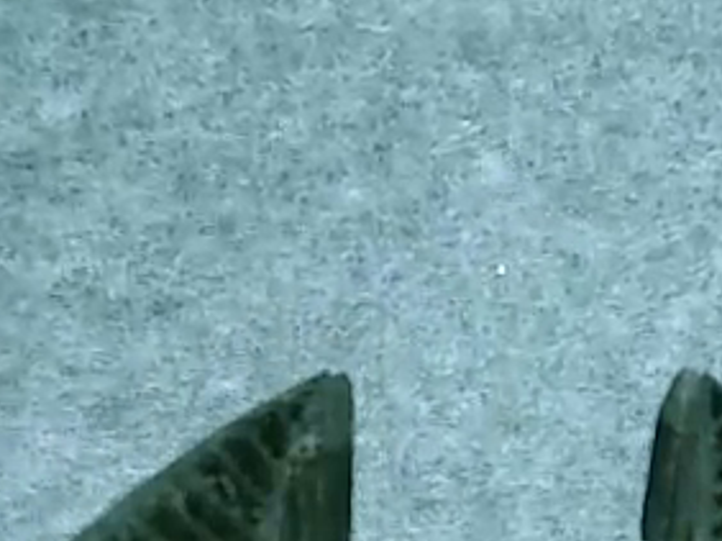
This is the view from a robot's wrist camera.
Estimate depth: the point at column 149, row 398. 25.8 centimetres
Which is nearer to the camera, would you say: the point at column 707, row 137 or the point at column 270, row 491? the point at column 270, row 491
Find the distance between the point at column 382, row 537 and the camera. 26.7 centimetres
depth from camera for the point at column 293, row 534 11.3 centimetres
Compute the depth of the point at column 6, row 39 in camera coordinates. 24.2 centimetres
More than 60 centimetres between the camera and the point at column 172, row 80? nope
